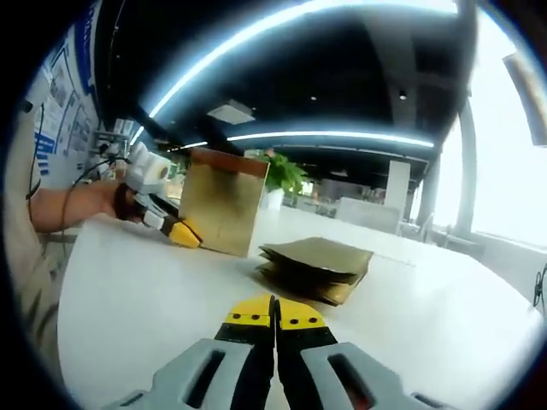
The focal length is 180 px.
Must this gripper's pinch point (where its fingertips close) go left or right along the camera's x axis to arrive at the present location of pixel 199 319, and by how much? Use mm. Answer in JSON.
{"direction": "left", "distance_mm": 78}

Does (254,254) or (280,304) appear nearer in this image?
(280,304)

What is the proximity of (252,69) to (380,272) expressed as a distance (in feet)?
10.92

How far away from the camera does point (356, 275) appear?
6.92 inches

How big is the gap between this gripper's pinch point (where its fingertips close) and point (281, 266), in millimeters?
88

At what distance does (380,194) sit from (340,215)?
15.797 ft

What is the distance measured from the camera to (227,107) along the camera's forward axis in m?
3.52

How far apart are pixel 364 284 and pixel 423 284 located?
149 mm

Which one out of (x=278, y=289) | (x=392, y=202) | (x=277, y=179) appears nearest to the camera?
(x=278, y=289)

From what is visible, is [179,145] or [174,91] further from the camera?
[179,145]

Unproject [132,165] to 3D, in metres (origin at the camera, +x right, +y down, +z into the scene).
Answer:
(-0.243, -0.074, 0.218)

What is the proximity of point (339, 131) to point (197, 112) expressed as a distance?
144.87 inches

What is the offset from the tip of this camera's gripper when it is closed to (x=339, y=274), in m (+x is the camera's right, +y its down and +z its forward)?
(0.049, 0.011, 0.044)

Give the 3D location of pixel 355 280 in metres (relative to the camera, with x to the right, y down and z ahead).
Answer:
(0.082, 0.077, 0.177)

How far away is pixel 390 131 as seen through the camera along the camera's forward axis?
329.4cm

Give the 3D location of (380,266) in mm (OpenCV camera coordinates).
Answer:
(215, 122, 337)

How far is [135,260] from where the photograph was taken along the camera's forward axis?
0.17 metres

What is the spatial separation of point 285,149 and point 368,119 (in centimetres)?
300.3

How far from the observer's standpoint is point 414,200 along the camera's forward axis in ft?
13.48

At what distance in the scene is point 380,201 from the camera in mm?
5162

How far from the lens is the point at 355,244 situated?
0.52 meters

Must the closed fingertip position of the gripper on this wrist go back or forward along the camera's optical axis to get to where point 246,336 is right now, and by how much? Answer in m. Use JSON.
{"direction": "back", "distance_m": 0.064}

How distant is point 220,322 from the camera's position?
123 mm

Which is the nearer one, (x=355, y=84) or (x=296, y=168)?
(x=296, y=168)

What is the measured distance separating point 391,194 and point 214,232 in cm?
518.8

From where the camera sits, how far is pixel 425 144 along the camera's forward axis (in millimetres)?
3024

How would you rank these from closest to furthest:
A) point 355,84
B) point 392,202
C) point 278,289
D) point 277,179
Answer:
point 278,289
point 277,179
point 355,84
point 392,202
